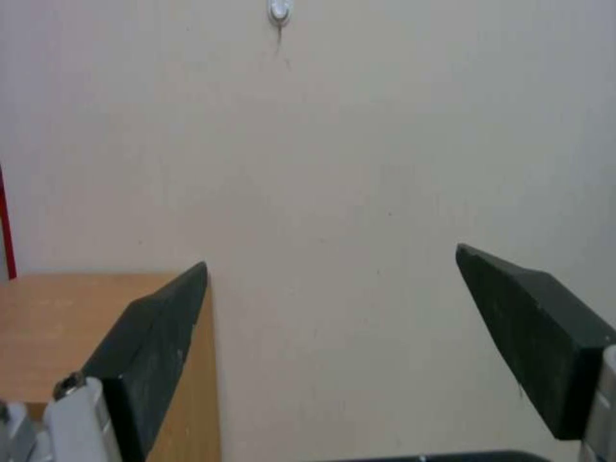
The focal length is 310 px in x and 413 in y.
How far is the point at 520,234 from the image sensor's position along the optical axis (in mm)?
651

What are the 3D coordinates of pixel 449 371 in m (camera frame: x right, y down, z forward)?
(0.317, 0.235, 0.700)

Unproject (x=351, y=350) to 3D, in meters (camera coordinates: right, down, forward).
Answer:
(0.096, 0.197, 0.696)

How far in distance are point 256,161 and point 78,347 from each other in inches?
14.72

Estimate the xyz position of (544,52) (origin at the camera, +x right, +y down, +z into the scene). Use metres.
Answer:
(0.454, -0.261, 0.597)

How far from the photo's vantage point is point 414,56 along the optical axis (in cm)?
60.2

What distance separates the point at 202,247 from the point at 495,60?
650 mm

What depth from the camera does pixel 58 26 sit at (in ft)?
1.96

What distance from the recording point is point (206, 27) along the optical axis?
59.7cm

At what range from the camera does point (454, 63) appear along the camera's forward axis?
1.978 feet

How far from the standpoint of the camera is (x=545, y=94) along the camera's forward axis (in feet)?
2.00

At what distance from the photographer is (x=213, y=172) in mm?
638

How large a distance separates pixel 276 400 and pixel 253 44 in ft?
1.88

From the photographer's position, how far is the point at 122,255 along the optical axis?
66.3 centimetres

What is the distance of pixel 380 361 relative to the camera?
0.70 m

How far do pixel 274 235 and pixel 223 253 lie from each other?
11.3 centimetres

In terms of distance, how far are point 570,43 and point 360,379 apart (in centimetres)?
65.8

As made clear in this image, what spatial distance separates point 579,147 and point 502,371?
1.262 ft
